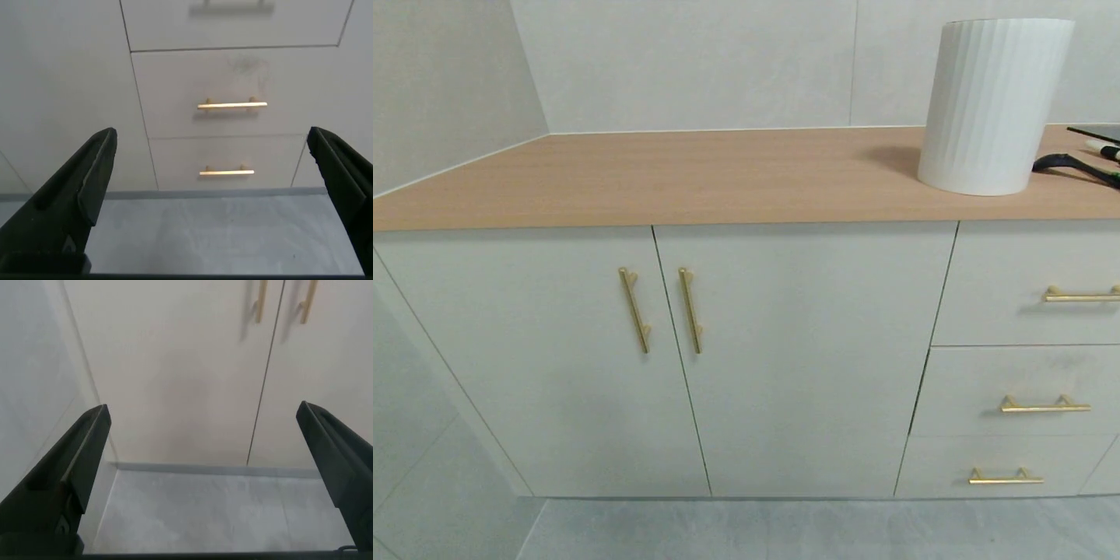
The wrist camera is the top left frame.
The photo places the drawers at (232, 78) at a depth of 530 mm.
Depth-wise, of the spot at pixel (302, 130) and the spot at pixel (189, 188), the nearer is the spot at pixel (302, 130).
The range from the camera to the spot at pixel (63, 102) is 575 mm.
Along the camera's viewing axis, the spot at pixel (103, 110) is 585 mm out.
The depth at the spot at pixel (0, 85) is 553 mm.
